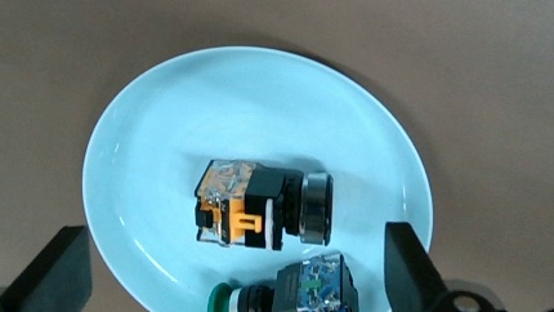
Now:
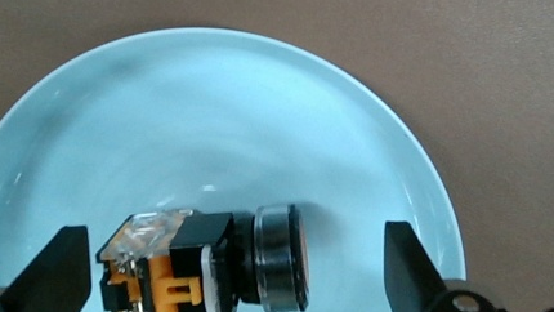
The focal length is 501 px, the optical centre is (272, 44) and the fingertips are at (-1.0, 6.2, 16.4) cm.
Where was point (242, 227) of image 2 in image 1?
[293, 186]
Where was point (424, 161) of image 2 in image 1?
[414, 156]
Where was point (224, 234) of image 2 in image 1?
[281, 190]
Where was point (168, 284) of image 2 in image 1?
[240, 216]
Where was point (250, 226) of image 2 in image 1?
[299, 186]
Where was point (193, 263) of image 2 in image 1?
[260, 207]
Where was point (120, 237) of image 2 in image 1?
[208, 180]
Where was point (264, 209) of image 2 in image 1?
[309, 174]
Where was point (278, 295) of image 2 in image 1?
[312, 234]
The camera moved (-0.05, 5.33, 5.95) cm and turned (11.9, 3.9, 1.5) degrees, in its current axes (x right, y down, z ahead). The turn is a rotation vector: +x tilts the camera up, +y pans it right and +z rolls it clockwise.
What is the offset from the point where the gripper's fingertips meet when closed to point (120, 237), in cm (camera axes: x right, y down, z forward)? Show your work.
Match in image 1: (208, 180)
Lens distortion: small
Without the rotation = (208, 180) rotated by (-11.9, -3.9, -1.5) degrees = (171, 305)
Disparity in y = 305 - 237 = 68 px
Pixels from centre = 305 - 44 = 261 px
Depth = (focal length * move down - pixels from centre * move ahead) / disparity = (501 * 5.33 - 261 * 5.95) / 68 = (2670.33 - 1552.95) / 68 = 1117.38 / 68 = 16.4 cm
Right of the camera = (x - centre x) * depth / focal length = (120 - 272) * 16.4 / 501 = -5.0 cm
Down from the camera = (y - centre y) * depth / focal length = (237 - 44) * 16.4 / 501 = 6.3 cm
Offset = (right, down, depth) - fingertips = (-5.0, 6.3, 16.4) - (-1.0, 6.2, 16.4) = (-4.0, 0.1, 0.0) cm
Is that point where the fingertips would close? maybe
